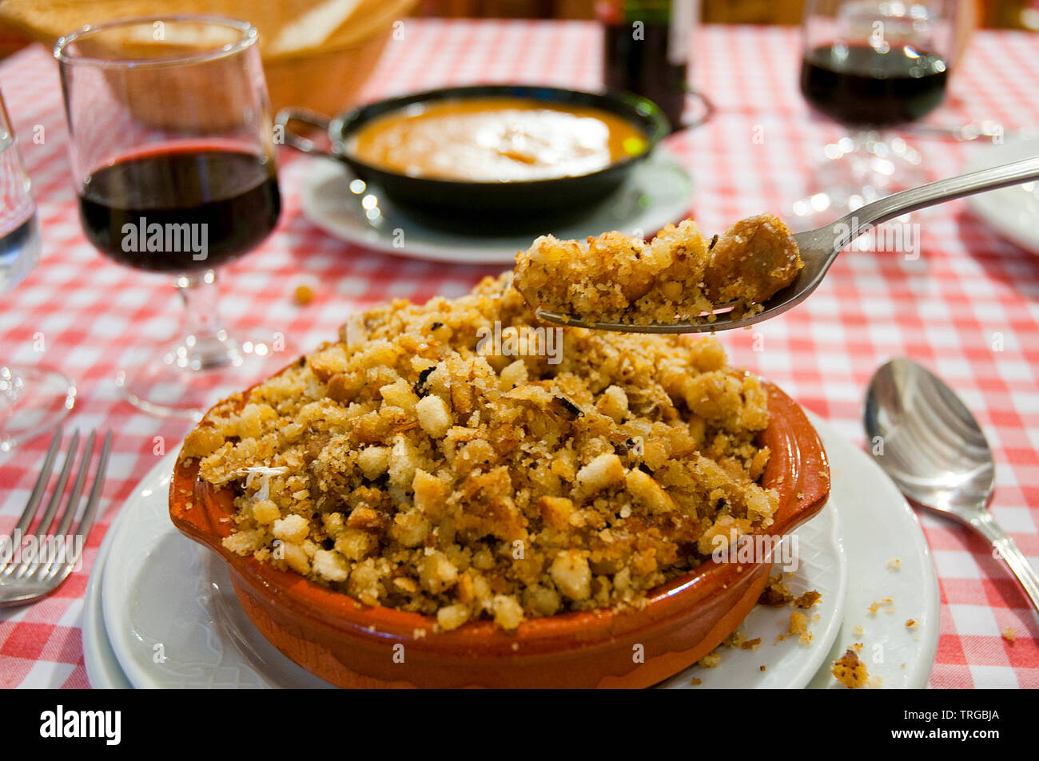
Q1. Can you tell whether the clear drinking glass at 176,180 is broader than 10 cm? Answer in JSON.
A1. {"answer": false}

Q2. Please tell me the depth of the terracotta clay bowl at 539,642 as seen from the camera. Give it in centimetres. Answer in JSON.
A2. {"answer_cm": 32.2}

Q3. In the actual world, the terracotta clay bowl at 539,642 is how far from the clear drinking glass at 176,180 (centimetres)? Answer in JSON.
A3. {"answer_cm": 22.7}

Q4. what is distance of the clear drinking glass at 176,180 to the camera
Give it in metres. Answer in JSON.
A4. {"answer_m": 0.464}

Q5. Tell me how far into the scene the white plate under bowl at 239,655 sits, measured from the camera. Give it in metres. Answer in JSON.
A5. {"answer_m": 0.352}

